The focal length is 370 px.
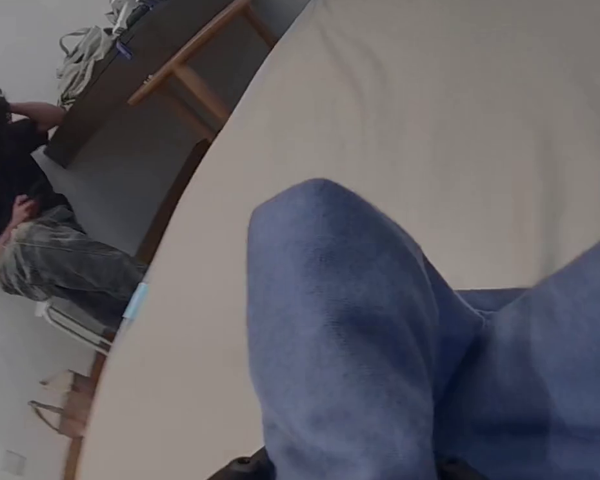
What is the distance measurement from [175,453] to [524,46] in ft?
1.42

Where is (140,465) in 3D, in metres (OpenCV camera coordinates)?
(-0.141, 0.182, 0.252)

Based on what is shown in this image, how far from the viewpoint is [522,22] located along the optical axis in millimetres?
271

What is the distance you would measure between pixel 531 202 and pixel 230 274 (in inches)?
9.40

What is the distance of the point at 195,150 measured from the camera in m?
1.98

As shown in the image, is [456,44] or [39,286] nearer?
[456,44]

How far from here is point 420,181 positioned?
0.23 m

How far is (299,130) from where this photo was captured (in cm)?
38.7

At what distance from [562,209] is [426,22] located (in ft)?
1.07

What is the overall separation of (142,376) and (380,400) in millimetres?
317

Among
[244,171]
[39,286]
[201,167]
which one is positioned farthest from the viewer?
[39,286]

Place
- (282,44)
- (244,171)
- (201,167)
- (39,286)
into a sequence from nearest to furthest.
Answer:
(244,171) < (201,167) < (282,44) < (39,286)

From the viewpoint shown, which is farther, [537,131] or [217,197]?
[217,197]

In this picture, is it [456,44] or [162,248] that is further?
[162,248]

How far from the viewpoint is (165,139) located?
184.3 centimetres

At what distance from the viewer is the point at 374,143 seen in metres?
0.29

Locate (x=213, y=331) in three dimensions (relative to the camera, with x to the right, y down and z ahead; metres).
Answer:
(-0.072, 0.073, 0.287)

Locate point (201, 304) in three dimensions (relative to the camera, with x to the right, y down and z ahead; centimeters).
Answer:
(-8.9, 5.6, 32.0)

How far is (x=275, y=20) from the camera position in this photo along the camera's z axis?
50.55 inches

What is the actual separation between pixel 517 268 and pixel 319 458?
13.6 centimetres

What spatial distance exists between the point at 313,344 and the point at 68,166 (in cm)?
175.3

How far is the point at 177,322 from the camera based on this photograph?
1.091ft

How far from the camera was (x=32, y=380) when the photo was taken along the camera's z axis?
1.11m
